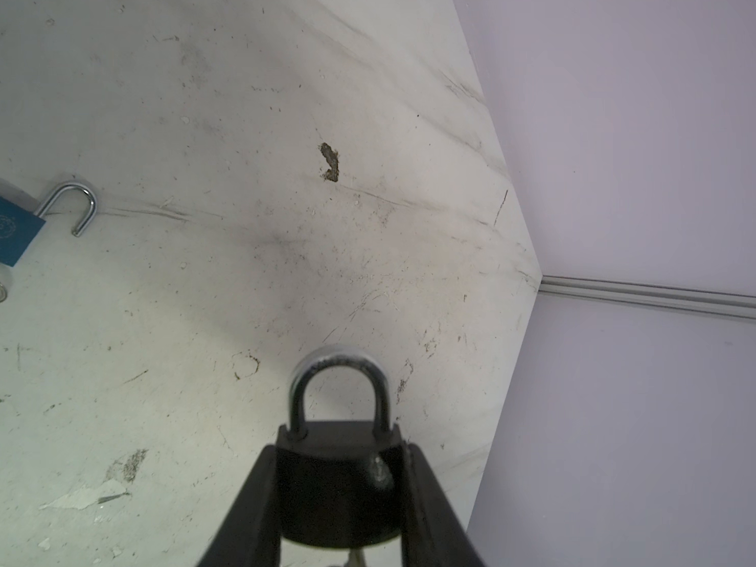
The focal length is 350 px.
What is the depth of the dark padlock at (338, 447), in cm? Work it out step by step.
Real span ≈ 3.1 cm
Edges: (276, 447), (403, 447)
Span in pixels = 403 - 276 = 127 px
Distance from the camera = focal length × real span / span in pixels = 350 × 3.1 / 127 = 8.5 cm
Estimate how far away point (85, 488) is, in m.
0.193
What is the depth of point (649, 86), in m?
0.402
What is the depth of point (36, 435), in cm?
17.6
